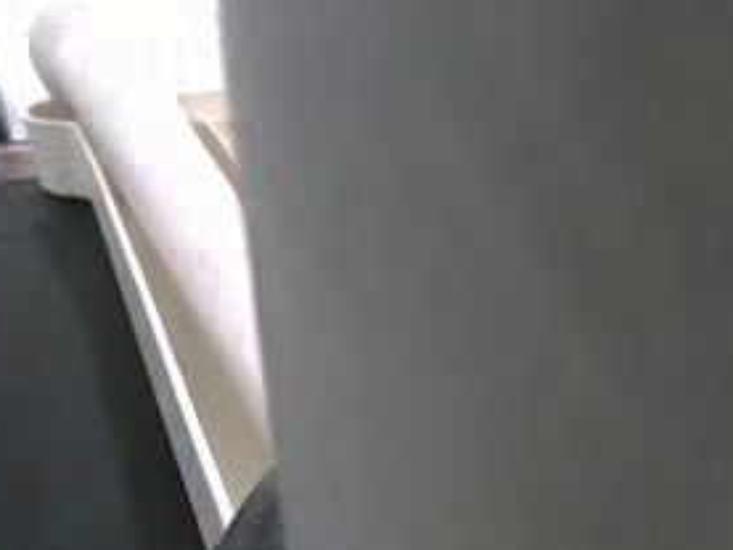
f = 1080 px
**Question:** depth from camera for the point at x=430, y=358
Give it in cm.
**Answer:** 5.7 cm.

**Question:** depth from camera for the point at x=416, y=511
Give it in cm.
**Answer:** 6.0 cm.

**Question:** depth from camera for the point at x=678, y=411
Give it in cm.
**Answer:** 5.2 cm.

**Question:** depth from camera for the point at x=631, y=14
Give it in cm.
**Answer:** 4.8 cm.

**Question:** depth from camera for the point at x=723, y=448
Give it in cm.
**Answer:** 5.2 cm.

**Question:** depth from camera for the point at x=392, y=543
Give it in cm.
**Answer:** 6.1 cm.

